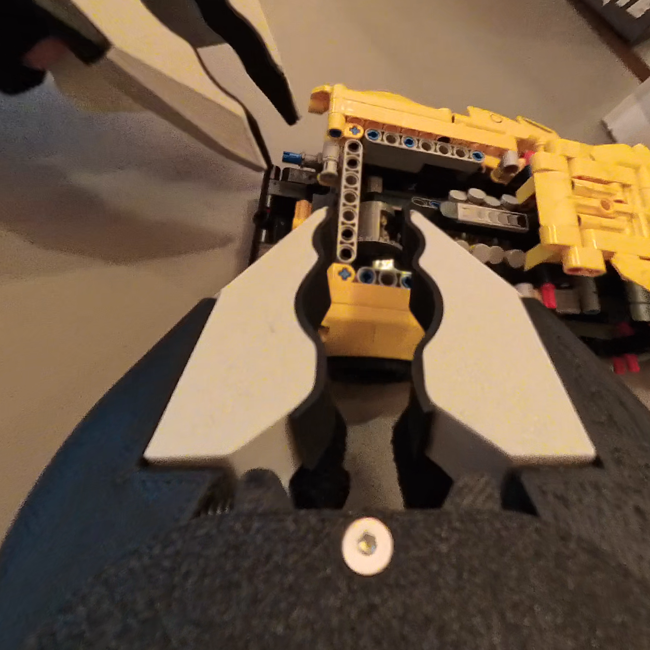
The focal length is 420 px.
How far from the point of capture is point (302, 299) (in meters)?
0.096

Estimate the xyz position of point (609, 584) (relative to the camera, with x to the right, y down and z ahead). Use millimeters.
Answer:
(32, 28, 48)

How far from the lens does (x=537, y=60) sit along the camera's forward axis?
25.1 centimetres

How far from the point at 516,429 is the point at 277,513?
38 mm

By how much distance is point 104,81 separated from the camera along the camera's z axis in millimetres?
143

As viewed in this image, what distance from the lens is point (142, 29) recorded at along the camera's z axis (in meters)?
0.119

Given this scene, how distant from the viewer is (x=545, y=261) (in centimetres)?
15.1

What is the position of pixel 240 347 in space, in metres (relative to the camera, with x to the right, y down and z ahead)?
(-0.016, 0.003, 0.086)

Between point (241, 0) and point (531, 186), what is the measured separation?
132 mm

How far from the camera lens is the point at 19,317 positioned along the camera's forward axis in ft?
0.600

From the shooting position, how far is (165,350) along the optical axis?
0.286 feet

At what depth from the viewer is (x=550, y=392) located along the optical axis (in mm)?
71

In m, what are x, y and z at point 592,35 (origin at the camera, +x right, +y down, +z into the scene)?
(0.204, -0.223, 0.264)

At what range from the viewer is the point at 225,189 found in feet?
0.671

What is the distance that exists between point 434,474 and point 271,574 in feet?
0.475

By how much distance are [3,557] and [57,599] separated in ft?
0.033

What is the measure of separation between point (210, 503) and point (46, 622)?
1.9 cm
